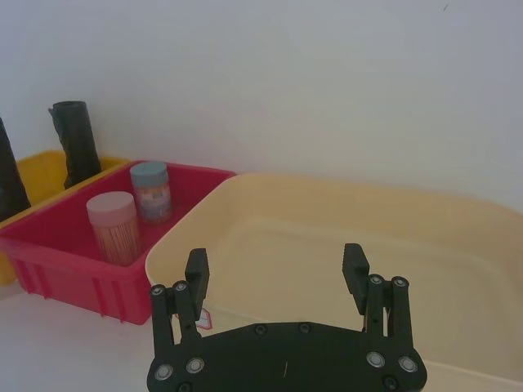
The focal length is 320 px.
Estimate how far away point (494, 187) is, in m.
0.383
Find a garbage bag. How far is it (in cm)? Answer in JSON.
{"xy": [69, 114], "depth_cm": 44.0}
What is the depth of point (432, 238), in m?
0.398
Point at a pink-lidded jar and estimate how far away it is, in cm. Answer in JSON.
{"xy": [111, 210], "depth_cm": 34.0}
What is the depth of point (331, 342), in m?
0.110
